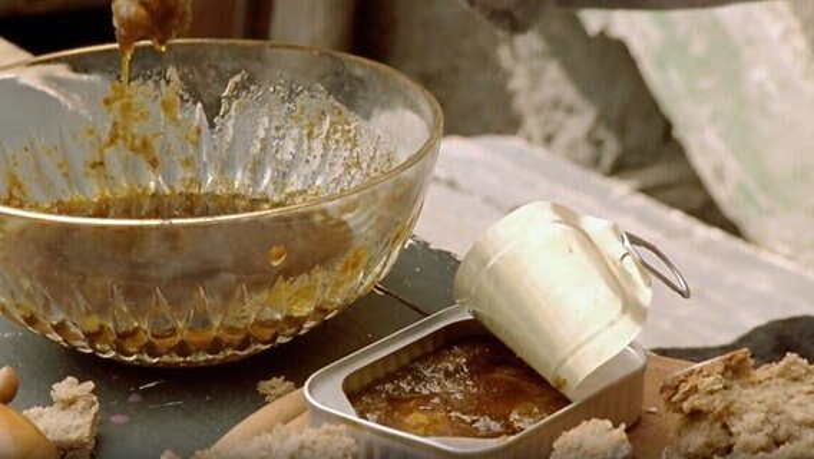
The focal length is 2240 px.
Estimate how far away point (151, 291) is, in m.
0.573
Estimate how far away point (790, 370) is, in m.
0.561
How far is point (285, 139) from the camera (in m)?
0.674
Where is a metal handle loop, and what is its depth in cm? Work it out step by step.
Pixel: (654, 270)
Edge pixels: (622, 233), (690, 294)
Size in the image = √((690 - 622)² + (294 - 233)²) = 91 px
Actual size ≈ 2.4 cm
Depth = focal length × actual size / size in the image = 2240 × 2.4 / 91 = 59.1 cm
